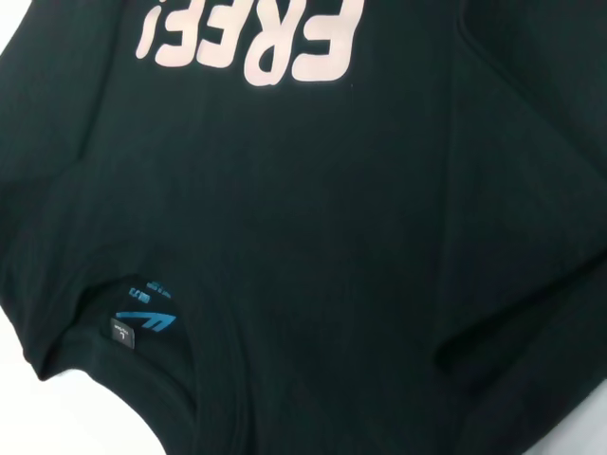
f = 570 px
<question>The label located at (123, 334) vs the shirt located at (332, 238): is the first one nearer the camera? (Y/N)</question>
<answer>N.</answer>
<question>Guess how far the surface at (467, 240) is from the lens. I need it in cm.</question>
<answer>21.5cm.</answer>
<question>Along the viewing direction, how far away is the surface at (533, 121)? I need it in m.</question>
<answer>0.211m.</answer>
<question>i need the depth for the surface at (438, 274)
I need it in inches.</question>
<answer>8.6in.</answer>
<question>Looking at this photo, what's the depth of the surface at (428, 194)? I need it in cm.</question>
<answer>23.0cm.</answer>
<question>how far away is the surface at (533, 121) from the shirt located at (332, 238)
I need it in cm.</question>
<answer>9.3cm.</answer>
